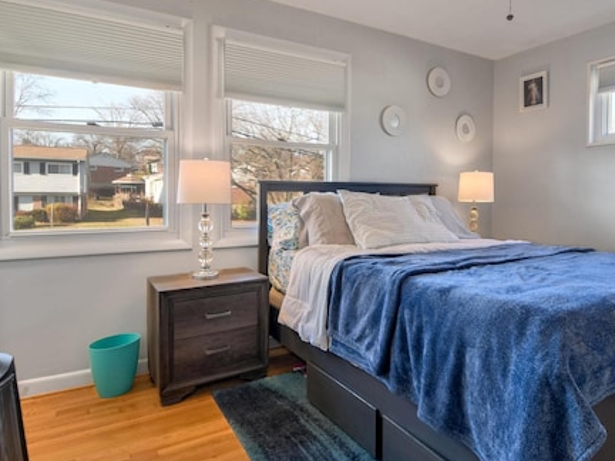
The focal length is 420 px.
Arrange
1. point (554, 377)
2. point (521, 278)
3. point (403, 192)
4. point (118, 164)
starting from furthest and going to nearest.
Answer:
point (403, 192)
point (118, 164)
point (521, 278)
point (554, 377)

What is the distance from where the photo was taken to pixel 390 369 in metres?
1.60

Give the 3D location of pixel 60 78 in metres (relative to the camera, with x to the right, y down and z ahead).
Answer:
(-1.42, -0.89, 2.63)

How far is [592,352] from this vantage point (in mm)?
1129

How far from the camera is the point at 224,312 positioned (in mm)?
2500

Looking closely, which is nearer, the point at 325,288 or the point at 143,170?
the point at 325,288

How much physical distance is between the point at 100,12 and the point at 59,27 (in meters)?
0.24

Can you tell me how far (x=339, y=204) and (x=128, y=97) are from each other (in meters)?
1.50

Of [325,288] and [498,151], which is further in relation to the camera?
[498,151]

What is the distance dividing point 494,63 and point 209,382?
3.92 metres

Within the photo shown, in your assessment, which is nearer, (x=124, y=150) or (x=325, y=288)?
(x=325, y=288)

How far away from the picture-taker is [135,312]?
2798 millimetres

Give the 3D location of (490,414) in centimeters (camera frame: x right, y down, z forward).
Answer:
(54, 54, 116)

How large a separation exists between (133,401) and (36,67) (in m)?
1.93

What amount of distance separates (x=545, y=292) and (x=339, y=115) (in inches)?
94.1

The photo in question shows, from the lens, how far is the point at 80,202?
272cm

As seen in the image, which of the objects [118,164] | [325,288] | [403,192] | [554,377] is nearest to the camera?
[554,377]

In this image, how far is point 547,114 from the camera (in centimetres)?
359

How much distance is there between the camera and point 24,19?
2.48 metres

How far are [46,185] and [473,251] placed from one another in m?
2.54

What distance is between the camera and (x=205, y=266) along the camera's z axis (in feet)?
8.78

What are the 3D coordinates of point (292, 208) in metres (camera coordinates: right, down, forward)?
(-0.08, -0.15, 2.84)

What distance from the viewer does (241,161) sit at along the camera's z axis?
3.08m
